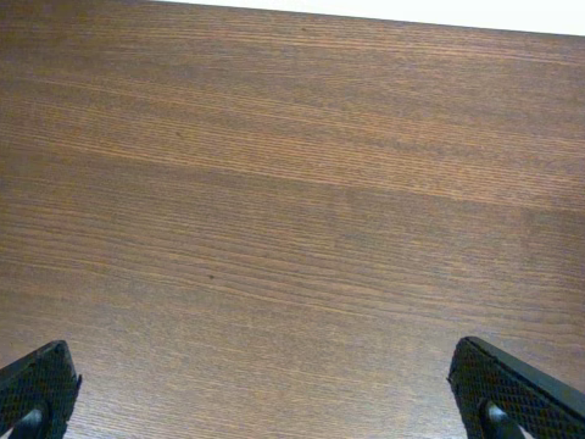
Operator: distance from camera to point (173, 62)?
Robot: Approx. 354 millimeters.
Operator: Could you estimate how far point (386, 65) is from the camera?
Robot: Approx. 349 millimeters.
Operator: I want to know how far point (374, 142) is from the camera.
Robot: Approx. 344 millimeters.
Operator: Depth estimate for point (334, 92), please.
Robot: Approx. 348 millimeters.
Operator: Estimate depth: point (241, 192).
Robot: Approx. 342 millimeters.
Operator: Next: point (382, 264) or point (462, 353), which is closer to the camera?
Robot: Point (462, 353).
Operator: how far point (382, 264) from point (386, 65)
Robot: Approx. 172 millimeters.
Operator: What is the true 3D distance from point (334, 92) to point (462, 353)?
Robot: Approx. 291 millimeters.
